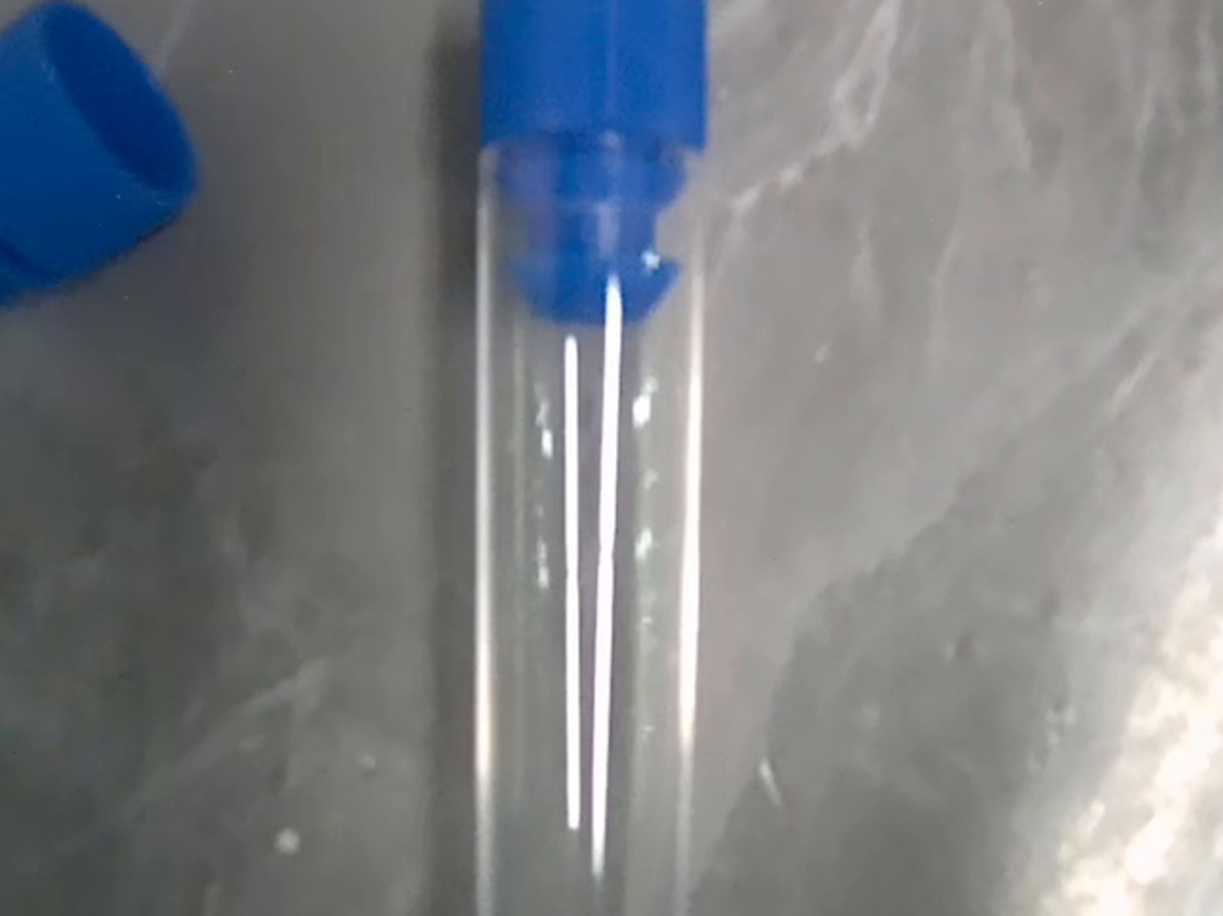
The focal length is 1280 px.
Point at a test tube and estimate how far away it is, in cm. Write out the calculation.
Location: (594, 25)
Endpoints: (475, 789), (689, 791)
Apparent size = sqrt((689 - 475)^2 + (791 - 789)^2) = 214 px
Actual size: about 1.6 cm
Depth = focal length * actual size / apparent size = 1280 * 1.6 / 214 = 9.6 cm
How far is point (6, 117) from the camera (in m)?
0.085
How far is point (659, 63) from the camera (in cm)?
8.9
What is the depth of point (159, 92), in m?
0.097
